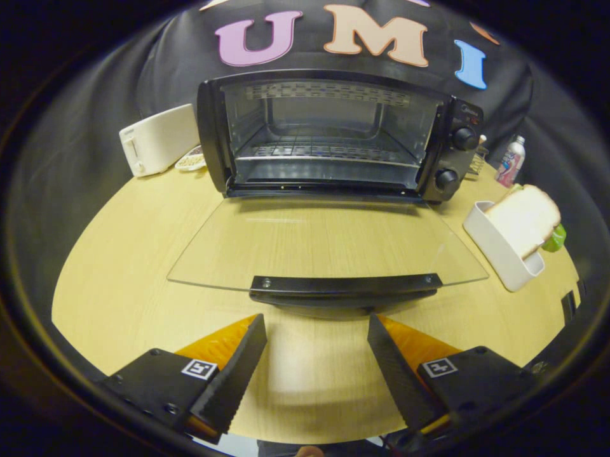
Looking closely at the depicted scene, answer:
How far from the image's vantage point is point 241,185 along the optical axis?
228 mm

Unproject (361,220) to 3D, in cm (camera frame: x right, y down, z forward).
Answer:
(6.2, -1.0, 22.6)

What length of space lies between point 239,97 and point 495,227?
347 mm

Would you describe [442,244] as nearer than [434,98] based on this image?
No

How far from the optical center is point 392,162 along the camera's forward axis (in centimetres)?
22.9

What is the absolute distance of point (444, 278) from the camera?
16.9 cm

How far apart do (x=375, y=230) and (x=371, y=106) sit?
287 millimetres

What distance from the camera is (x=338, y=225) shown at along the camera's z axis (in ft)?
0.726

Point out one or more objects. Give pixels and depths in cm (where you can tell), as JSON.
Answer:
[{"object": "toaster oven", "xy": [335, 136], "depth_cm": 33.9}, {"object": "bread", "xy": [523, 219]}]

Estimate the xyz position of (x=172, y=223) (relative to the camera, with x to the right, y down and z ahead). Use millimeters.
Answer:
(-171, -10, 229)

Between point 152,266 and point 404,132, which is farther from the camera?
point 404,132

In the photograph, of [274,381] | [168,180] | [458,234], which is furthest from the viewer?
[168,180]

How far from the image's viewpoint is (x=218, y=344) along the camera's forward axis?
0.300 ft

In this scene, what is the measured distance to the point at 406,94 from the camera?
20.6 centimetres

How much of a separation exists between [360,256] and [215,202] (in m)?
0.194

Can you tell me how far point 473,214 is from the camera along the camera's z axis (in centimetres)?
20.1

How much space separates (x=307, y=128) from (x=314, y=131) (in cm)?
1.6

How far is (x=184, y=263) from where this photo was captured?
186 mm
